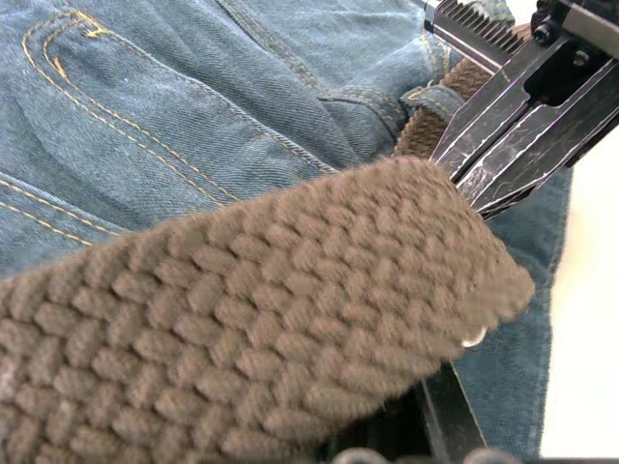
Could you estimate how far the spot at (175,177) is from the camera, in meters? The distance from the camera to the spot at (175,177) is 0.123 m.
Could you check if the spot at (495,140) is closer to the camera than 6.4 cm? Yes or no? no
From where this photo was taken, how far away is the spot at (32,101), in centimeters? The depth of the spot at (32,101) is 13.1 cm.
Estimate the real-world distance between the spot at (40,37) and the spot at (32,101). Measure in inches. The spot at (40,37) and the spot at (32,101) sit about 1.6 in from each other.
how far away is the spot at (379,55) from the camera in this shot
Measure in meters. The spot at (379,55) appears at a camera distance of 0.216 m.
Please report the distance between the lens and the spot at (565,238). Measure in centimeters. In camera coordinates, the spot at (565,238) has a depth of 15.7 cm.
